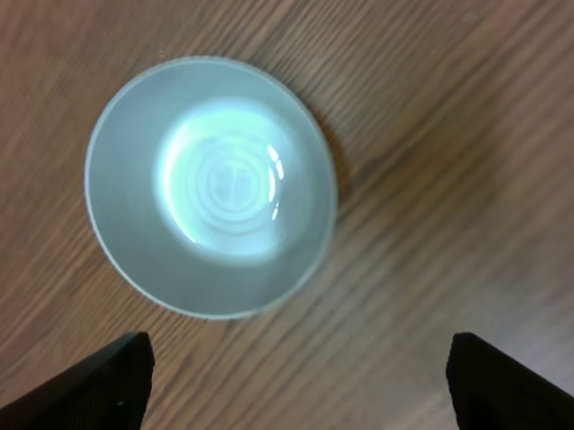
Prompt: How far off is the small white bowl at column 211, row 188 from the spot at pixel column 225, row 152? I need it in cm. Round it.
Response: 2

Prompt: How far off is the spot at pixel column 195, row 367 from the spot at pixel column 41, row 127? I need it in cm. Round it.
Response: 18

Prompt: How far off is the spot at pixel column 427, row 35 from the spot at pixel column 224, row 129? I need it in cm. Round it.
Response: 12

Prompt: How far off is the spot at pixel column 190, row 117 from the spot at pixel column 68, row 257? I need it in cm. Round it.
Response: 13

